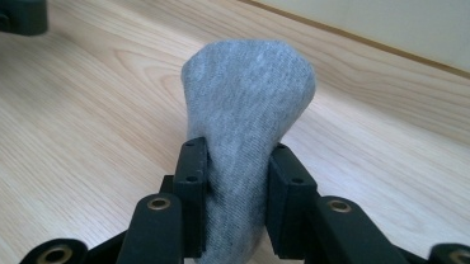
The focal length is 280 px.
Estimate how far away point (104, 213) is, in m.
0.142
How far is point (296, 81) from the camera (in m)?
0.084
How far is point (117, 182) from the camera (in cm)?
14.9
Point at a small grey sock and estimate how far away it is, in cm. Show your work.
Location: (249, 81)
Edge pixels: (245, 40), (261, 235)
Size in the image = √((261 − 245)² + (235 − 40)²) = 196 px
Real size ≈ 6.4 cm
Depth = focal length × real size ÷ size in the image = 280 × 6.4 ÷ 196 = 9.1 cm
